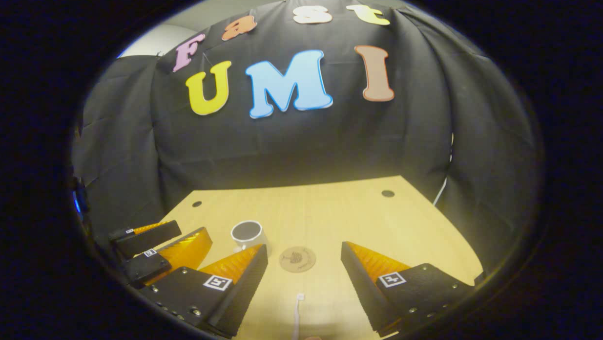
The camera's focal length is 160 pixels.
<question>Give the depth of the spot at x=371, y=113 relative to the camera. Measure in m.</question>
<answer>0.571 metres.</answer>
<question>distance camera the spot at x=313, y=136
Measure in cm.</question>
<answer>64.5 centimetres.</answer>
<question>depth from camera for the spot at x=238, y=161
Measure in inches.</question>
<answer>29.4 inches.</answer>
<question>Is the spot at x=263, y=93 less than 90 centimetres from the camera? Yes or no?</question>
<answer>Yes.</answer>
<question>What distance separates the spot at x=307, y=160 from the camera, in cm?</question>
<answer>69.7 centimetres.</answer>
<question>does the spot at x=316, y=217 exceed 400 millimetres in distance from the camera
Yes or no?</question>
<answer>Yes.</answer>
